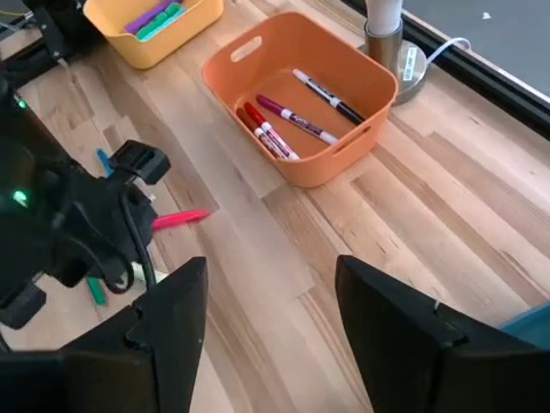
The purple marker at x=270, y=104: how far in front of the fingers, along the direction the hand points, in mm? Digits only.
398

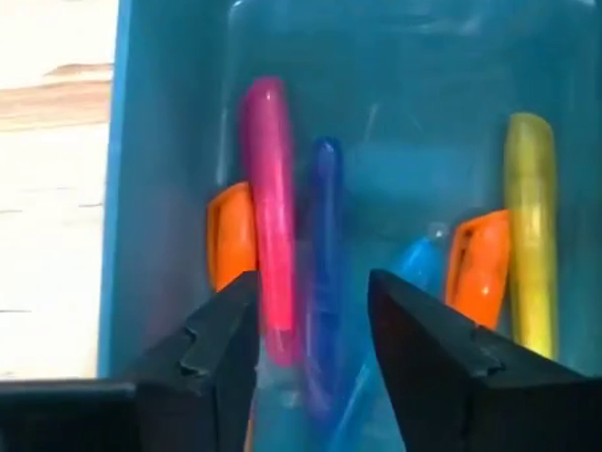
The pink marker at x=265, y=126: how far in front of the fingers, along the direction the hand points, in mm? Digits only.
36

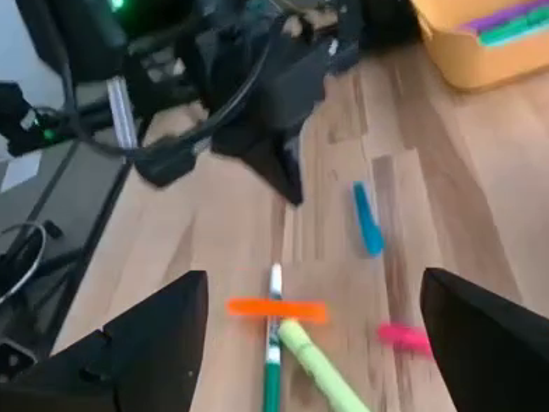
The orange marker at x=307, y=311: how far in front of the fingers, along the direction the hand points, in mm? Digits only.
205

